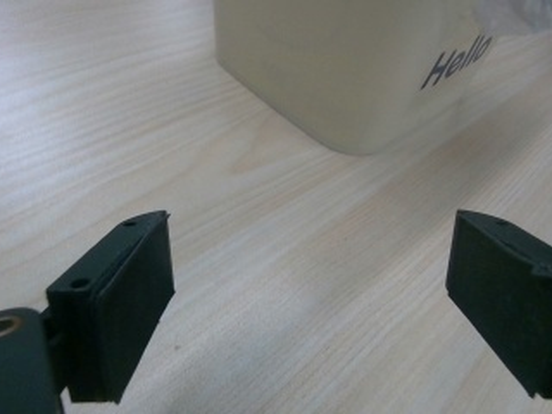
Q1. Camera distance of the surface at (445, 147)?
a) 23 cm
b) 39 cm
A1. a

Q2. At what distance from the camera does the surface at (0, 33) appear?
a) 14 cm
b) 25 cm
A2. b

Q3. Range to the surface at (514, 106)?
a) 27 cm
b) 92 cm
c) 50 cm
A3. a

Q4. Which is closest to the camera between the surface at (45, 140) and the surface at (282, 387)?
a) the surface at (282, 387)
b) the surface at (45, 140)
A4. a

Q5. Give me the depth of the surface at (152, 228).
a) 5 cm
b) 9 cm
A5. b

